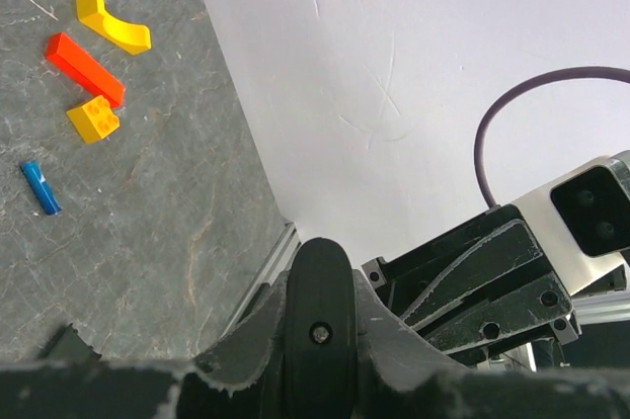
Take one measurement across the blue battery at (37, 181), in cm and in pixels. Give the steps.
Physical size ≈ 4.3 cm
Endpoints: (27, 162), (54, 214)
Size in the image = √((54 − 27)² + (214 − 162)²) = 59 px
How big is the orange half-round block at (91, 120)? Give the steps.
Physical size ≈ 3.4 cm
Endpoints: (77, 129), (111, 109)
Size in the image = √((111 − 77)² + (129 − 109)²) = 39 px
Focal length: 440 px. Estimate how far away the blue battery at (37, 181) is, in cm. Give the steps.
Depth = focal length × physical size / size in the image = 440 × 4.3 / 59 = 32.1 cm
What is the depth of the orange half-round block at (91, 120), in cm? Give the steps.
Depth = focal length × physical size / size in the image = 440 × 3.4 / 39 = 38.4 cm
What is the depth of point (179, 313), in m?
0.47
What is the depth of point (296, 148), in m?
0.80
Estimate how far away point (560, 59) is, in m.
0.67
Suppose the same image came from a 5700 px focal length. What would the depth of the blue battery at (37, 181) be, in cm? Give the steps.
Depth = focal length × physical size / size in the image = 5700 × 4.3 / 59 = 415.4 cm
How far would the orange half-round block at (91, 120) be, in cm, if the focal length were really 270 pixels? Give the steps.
Depth = focal length × physical size / size in the image = 270 × 3.4 / 39 = 23.5 cm
